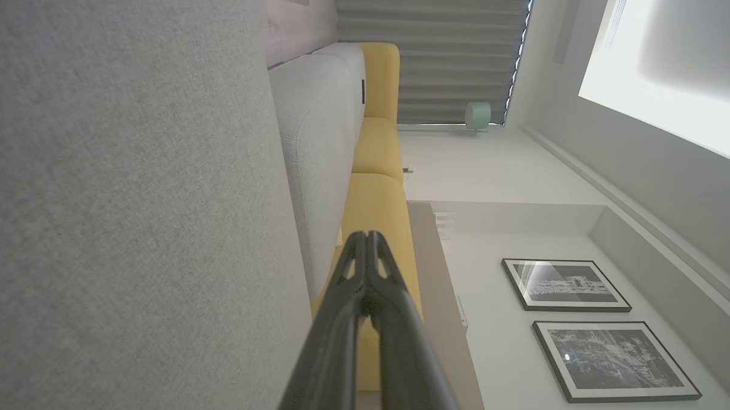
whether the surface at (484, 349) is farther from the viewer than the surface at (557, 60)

No

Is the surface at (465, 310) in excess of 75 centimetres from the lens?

Yes

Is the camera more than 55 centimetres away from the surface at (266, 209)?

No

